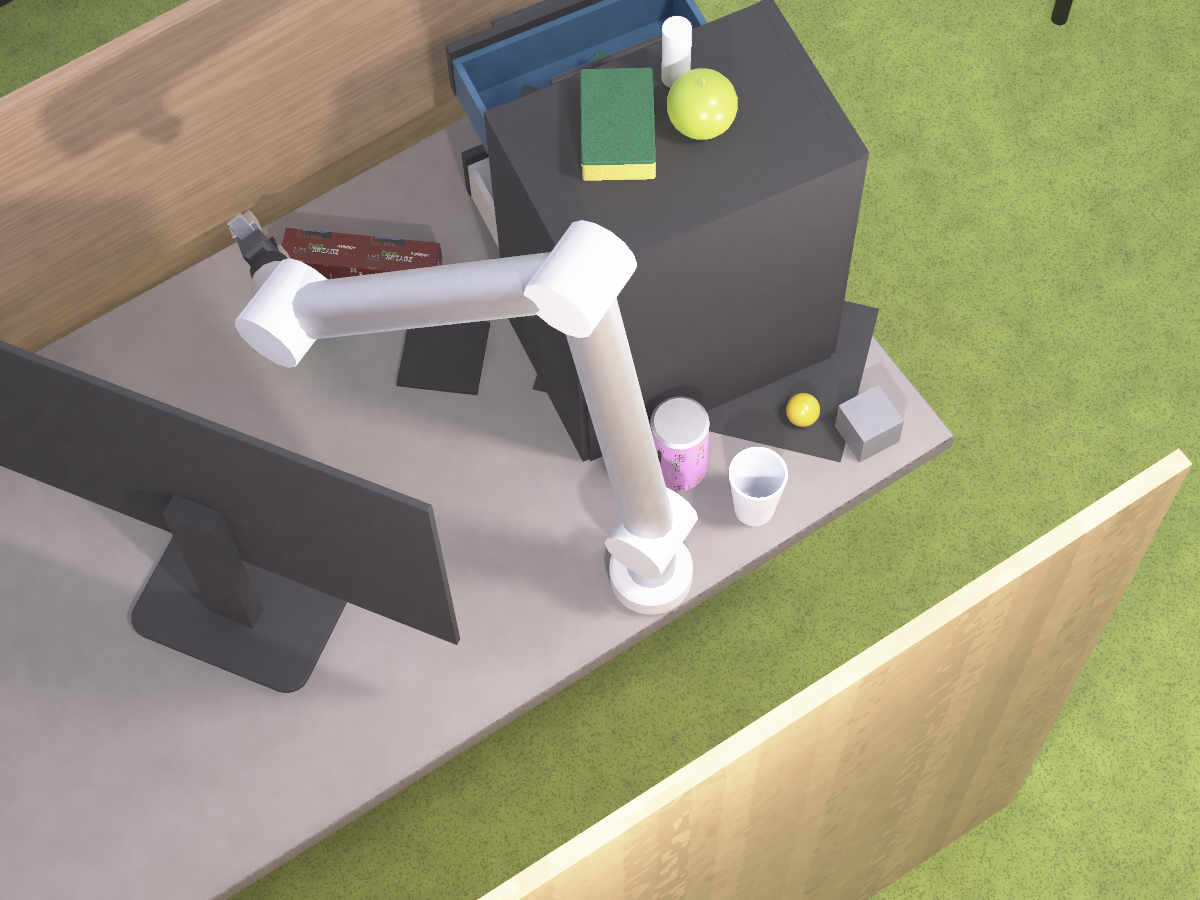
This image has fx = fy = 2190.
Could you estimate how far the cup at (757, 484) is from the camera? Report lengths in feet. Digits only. 8.3
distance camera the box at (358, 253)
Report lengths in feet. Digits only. 8.7
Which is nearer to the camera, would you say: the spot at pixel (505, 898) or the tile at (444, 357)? spot at pixel (505, 898)
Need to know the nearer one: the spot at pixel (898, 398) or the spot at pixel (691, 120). spot at pixel (691, 120)
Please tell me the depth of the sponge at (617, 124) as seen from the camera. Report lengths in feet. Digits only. 7.2
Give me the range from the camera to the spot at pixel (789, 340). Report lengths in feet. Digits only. 8.3
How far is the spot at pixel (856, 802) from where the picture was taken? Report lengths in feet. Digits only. 8.1
